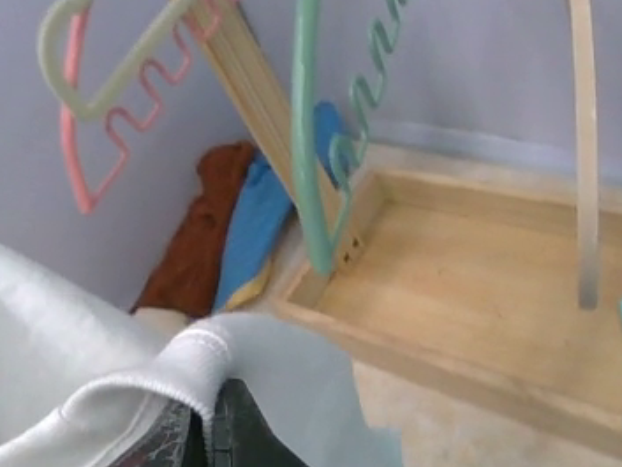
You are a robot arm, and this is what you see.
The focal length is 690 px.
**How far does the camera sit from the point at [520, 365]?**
About 688 mm.

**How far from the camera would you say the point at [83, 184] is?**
About 464 mm.

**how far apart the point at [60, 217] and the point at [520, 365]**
About 576 mm.

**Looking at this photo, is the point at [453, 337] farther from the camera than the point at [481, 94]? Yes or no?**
No.

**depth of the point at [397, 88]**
About 962 mm.

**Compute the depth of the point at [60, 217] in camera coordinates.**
About 869 mm.

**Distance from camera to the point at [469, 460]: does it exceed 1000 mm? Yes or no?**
No.

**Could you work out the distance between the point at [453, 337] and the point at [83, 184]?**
About 433 mm.

